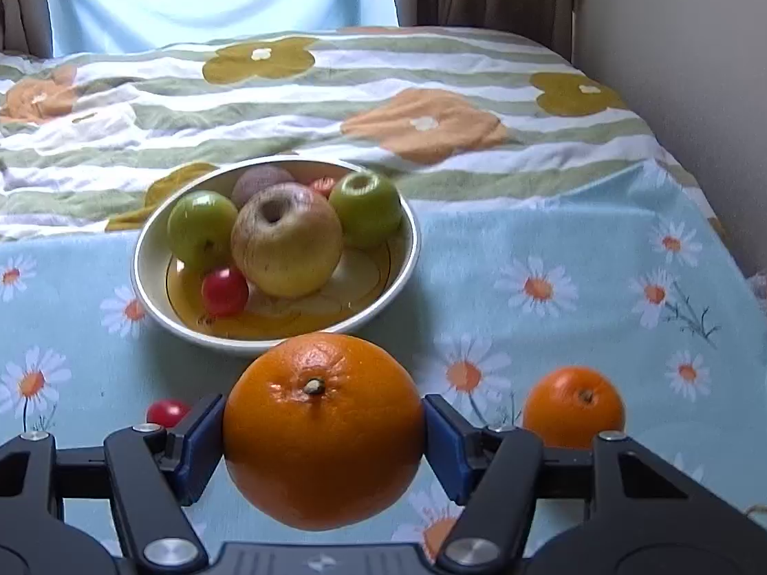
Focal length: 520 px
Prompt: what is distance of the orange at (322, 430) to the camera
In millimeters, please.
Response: I'd estimate 111 mm.

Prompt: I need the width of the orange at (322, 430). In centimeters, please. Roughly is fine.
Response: Something like 5 cm.

